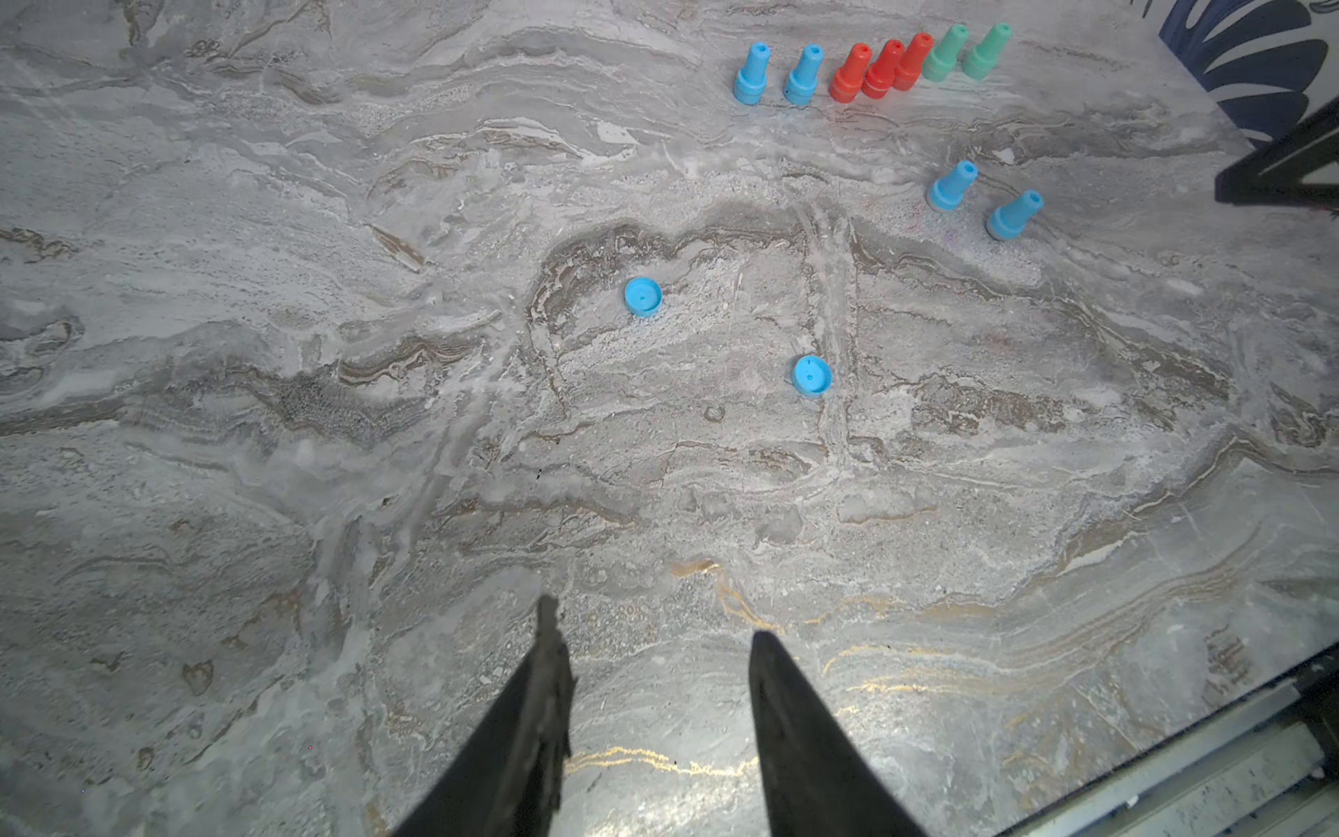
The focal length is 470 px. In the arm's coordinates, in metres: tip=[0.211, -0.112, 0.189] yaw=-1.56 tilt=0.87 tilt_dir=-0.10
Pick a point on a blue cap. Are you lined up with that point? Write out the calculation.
Blue cap: pixel (811, 376)
Where the gripper would land if it went straight down: (617, 624)
Error right in the image ≈ 0.130 m
Error up in the image ≈ 0.146 m
Image right, in the arm's axes = (cos(yaw), sin(yaw)) = (cos(-1.56), sin(-1.56)) = (0.011, -1.000)
Image up, in the arm's axes = (-sin(yaw), cos(yaw)) = (1.000, 0.011)
Move = error right × image right + error up × image up = 0.130 × (0.011, -1.000) + 0.146 × (1.000, 0.011) = (0.147, -0.128) m
Target = tip + move = (0.211, -0.112) + (0.147, -0.128) = (0.358, -0.240) m
Length of the move = √(0.147² + (-0.128)²) = 0.195 m
Lined up (within 0.02 m)? 0.195 ≥ 0.02, so no
